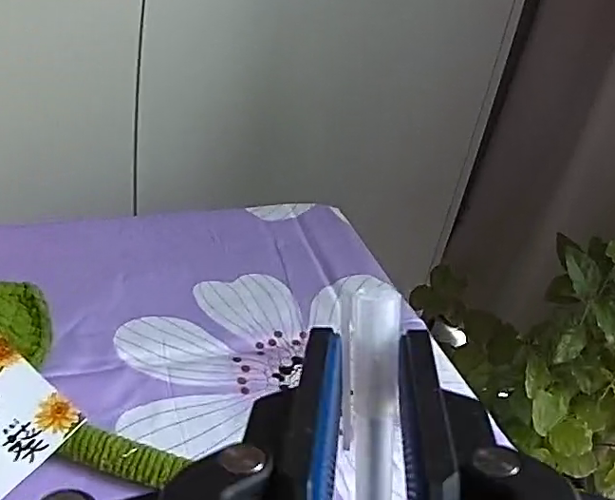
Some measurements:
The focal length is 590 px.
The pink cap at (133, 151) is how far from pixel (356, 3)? No pink cap in view.
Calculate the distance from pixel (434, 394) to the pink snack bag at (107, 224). Not in the image.
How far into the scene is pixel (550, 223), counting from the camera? 848 mm.
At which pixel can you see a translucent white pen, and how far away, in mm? (374, 482), 124 mm
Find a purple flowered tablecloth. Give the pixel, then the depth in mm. (183, 265), 466 mm
